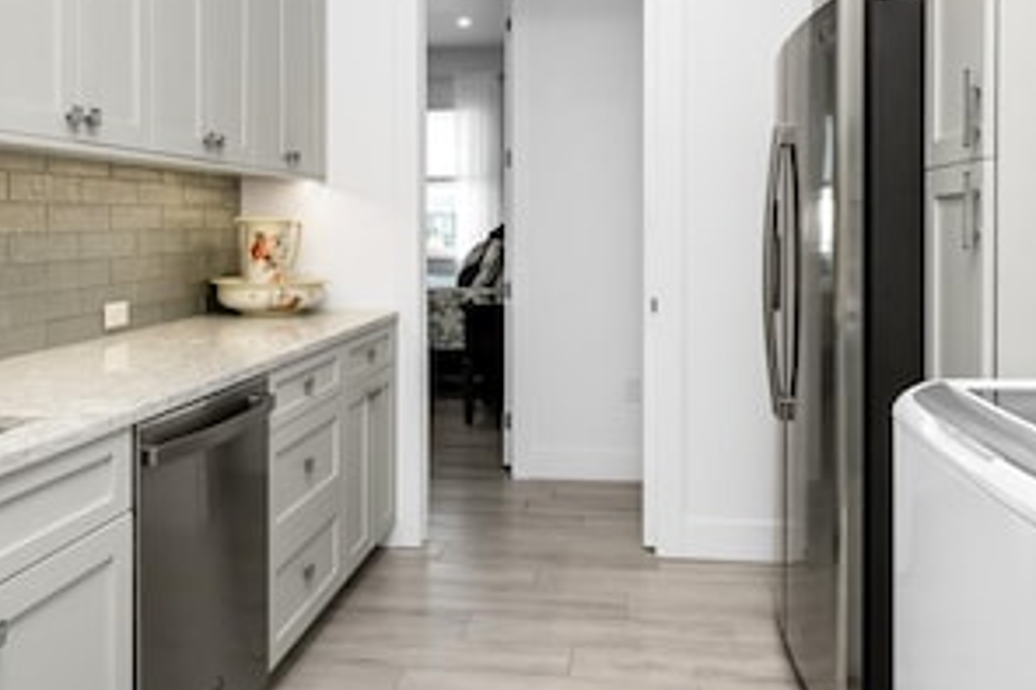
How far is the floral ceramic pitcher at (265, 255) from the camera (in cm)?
387.1
